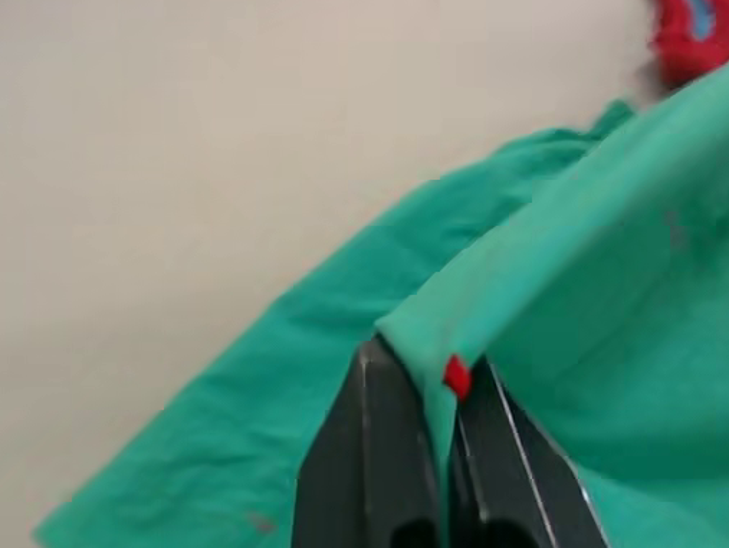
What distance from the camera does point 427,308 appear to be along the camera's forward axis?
8.0cm

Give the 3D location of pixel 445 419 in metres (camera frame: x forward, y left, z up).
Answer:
(0.066, -0.009, -0.017)

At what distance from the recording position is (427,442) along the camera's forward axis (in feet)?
0.215

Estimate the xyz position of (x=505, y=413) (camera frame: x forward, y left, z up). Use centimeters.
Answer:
(6.7, -1.7, -1.7)

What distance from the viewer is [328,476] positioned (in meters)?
0.062

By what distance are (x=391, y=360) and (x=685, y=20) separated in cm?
47.0

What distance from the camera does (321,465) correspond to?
0.209 ft

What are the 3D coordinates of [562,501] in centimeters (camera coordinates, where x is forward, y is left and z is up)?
(6.0, -2.1, -2.5)

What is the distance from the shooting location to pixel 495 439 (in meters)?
0.064

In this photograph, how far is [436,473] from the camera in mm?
63

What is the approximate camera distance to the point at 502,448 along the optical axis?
64 millimetres

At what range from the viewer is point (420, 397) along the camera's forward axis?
0.230ft

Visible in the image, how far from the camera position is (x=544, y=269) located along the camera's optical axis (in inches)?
3.11
